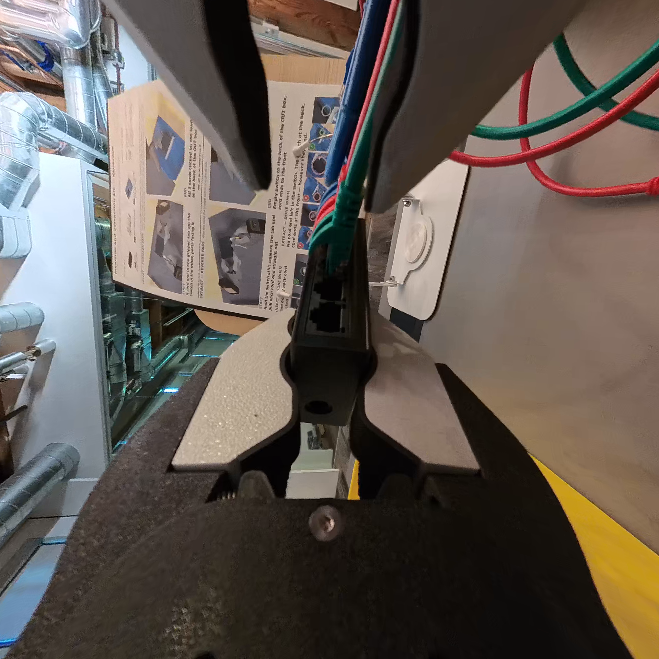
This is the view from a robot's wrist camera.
Q1. How far is the surface at (111,314) from where the picture was taken?
A. 3.25m B. 2.04m
A1. A

Q2. For my depth test, please say which of the surface at (138,267) and the black switch at (330,360) is the farther object.
A. the black switch at (330,360) B. the surface at (138,267)
A2. B

Q3. The surface at (389,581) vs the surface at (525,177): is the first one nearer the camera?
A. Yes B. No
A3. A

Q4. Determine whether the surface at (127,45) is positioned at a distance of less than 2.1m from the camera.
A. No B. Yes
A4. A

Q5. What depth would a depth sensor at the camera report for the surface at (307,440)?
A. 6.33m B. 9.56m C. 4.19m D. 14.43m
A5. C

Q6. Tell me if the surface at (11,67) is beyond 2m from the camera.
A. Yes B. No
A6. A

